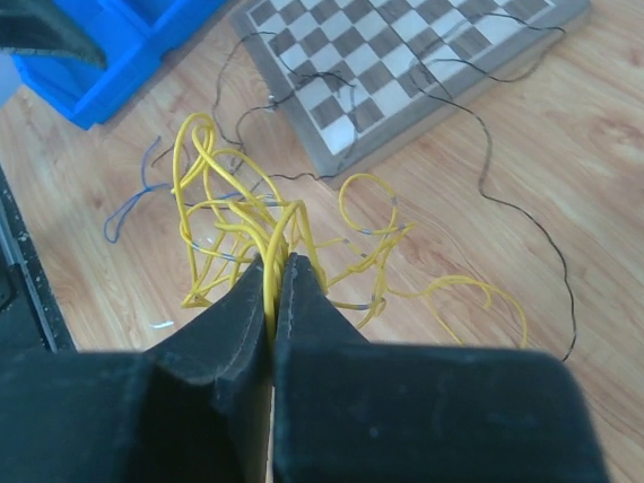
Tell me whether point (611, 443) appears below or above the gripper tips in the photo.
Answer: Below
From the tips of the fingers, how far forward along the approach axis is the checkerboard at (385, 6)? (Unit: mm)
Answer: 417 millimetres
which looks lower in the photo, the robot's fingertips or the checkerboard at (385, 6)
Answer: The robot's fingertips
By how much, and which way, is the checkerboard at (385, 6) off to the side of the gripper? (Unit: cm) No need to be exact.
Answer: Right by 10 centimetres
